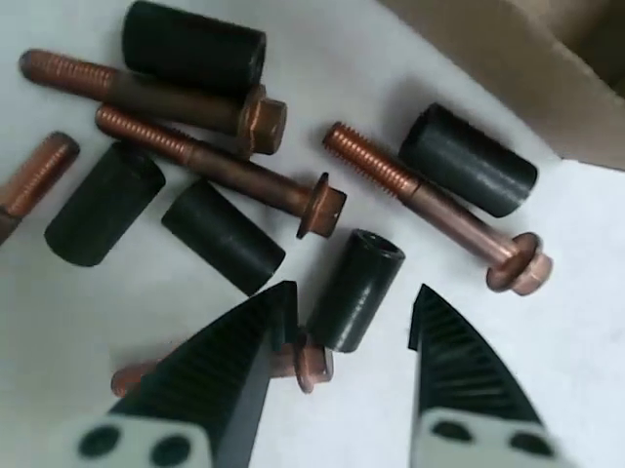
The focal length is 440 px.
Give the depth of the surface at column 6, row 79 relative to the camera. 12.7 cm
Report the depth difference of the surface at column 530, row 324 with respect to the surface at column 481, row 447. 6.8 cm
Which is farther from the spot the photo was taken from, the surface at column 139, row 27 or the surface at column 398, row 388? the surface at column 398, row 388
Depth of the surface at column 594, row 80 from the viewer? 7.5 cm
What is the Euclidean distance between the surface at column 530, row 324 and the surface at column 481, row 447? 7.9 cm
For the log: distance between the surface at column 12, row 54 and the surface at column 139, row 27? 4.8 cm
Report the depth value at the surface at column 12, row 54. 12.5 cm
